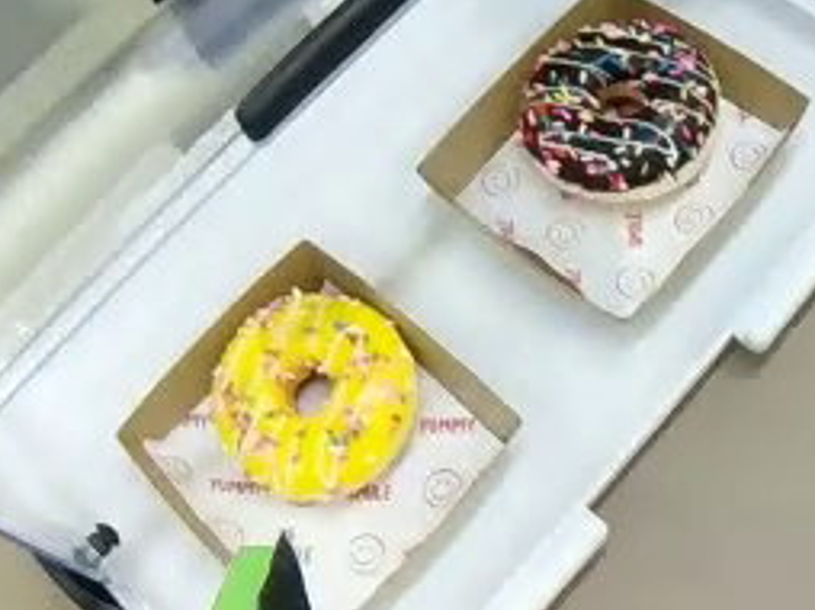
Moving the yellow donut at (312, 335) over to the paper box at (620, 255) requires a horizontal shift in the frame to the right.
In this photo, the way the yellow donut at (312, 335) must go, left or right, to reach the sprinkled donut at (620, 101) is right.
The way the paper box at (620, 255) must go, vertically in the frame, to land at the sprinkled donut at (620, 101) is up.
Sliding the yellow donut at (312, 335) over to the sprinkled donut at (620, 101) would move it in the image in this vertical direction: up.
